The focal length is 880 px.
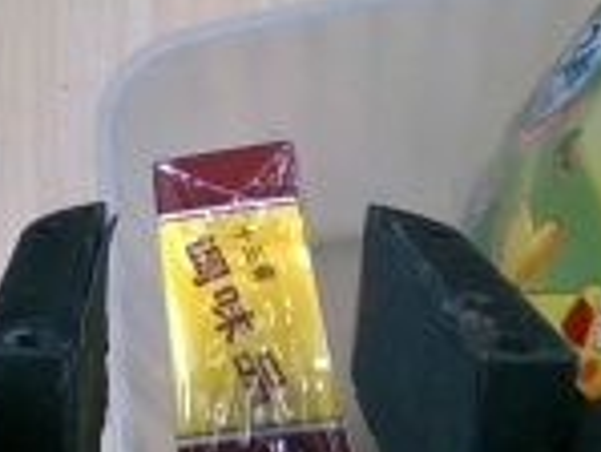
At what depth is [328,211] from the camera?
0.884ft

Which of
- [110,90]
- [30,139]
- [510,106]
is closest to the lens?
[110,90]

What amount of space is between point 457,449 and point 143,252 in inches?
5.00

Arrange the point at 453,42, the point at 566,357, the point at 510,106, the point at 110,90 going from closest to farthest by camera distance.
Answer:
the point at 566,357, the point at 110,90, the point at 453,42, the point at 510,106

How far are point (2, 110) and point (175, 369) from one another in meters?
0.219

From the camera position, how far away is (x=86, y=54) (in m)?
0.323

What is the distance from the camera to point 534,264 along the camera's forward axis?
0.540ft

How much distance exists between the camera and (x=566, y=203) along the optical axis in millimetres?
162

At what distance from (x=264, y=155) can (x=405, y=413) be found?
61 millimetres

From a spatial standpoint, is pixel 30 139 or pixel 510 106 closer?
pixel 510 106

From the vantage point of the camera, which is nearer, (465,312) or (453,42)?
(465,312)

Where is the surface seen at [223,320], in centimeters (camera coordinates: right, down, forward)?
(-1.1, 1.4, 12.6)

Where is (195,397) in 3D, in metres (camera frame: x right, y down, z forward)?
(-0.015, 0.024, 0.120)

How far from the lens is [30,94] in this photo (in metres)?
0.314

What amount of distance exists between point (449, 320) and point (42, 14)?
0.293 meters

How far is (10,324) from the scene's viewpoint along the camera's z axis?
0.073m

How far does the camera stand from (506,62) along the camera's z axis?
0.231 meters

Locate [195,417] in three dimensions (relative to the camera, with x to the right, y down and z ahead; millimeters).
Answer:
(-14, 26, 119)

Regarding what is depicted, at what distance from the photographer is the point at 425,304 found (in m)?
0.087

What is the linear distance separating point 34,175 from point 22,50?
60mm

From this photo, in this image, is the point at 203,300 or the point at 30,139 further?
the point at 30,139

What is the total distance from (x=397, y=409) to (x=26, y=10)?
0.950 feet

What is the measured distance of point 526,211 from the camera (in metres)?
0.173
